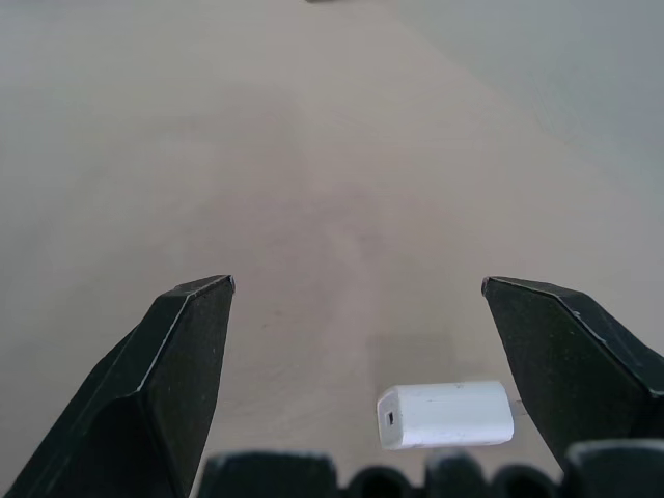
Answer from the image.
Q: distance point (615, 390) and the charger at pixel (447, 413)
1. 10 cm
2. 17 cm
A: 1.
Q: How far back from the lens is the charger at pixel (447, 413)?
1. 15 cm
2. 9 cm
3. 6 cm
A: 1.
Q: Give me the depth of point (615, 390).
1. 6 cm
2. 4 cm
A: 1.
